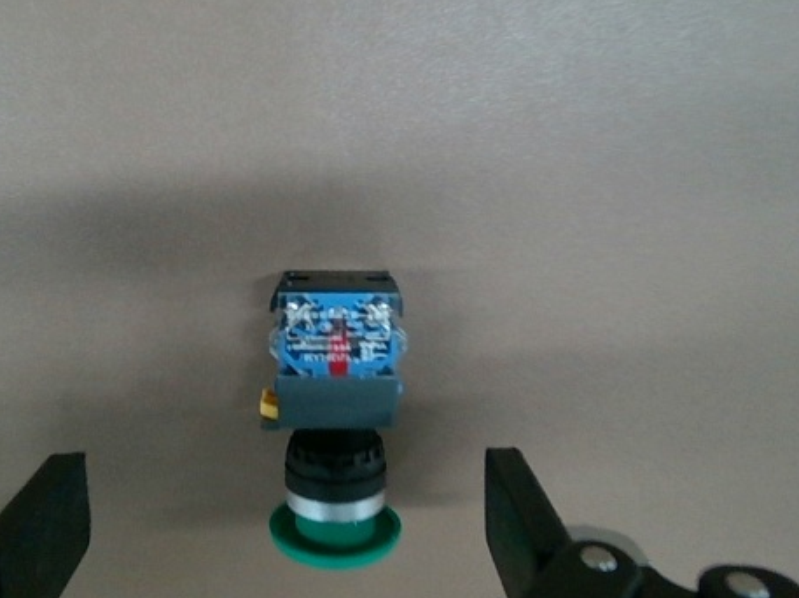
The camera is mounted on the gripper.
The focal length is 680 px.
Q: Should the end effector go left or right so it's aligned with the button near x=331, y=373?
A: Going by the photo, right.
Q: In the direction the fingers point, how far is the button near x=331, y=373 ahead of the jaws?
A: Around 1.8 cm to go.
